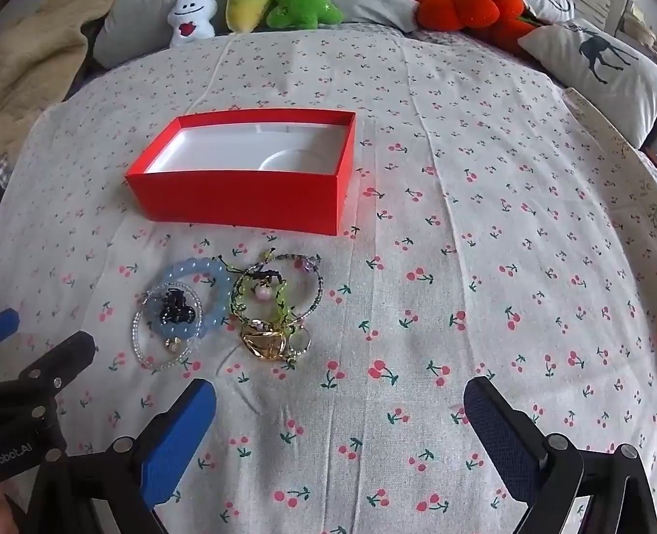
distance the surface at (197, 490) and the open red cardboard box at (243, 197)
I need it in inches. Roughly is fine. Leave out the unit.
8
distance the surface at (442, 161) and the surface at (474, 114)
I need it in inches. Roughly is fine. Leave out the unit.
6
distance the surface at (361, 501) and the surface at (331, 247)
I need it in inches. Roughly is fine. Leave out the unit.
7
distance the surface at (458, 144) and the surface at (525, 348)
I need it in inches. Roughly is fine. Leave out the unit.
9
